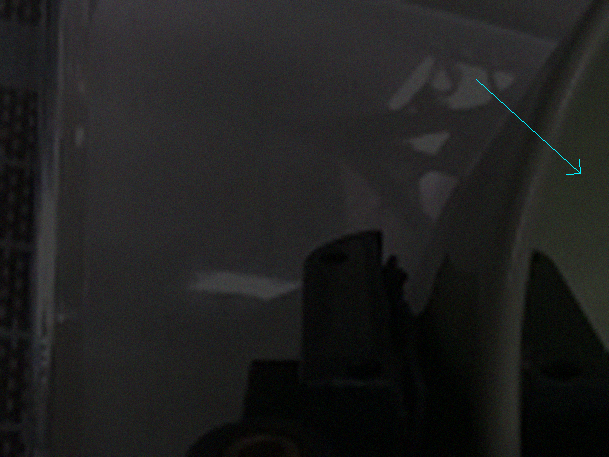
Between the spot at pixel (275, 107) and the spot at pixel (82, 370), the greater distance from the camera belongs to the spot at pixel (275, 107).
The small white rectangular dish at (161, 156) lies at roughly 14 centimetres from the camera.
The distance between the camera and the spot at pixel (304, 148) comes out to 15 centimetres.
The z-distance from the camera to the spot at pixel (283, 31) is 16 centimetres.
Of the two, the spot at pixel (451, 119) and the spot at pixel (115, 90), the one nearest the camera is the spot at pixel (115, 90).
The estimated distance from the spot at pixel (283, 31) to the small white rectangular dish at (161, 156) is 4 centimetres.
